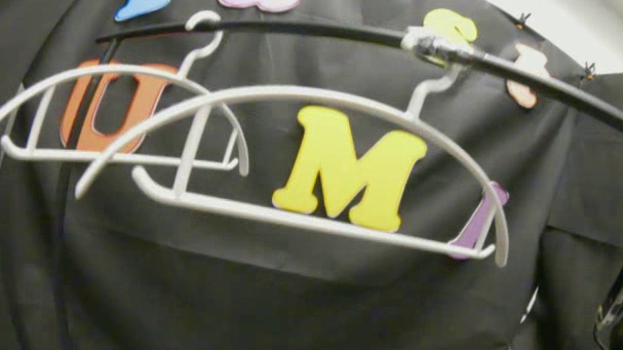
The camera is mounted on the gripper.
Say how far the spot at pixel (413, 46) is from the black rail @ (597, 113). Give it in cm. 15.0
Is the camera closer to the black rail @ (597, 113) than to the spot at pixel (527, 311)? Yes.
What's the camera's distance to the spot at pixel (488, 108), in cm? 84.3
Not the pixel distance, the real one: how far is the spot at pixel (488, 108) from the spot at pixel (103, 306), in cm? 123.4
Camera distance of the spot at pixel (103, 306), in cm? 69.0
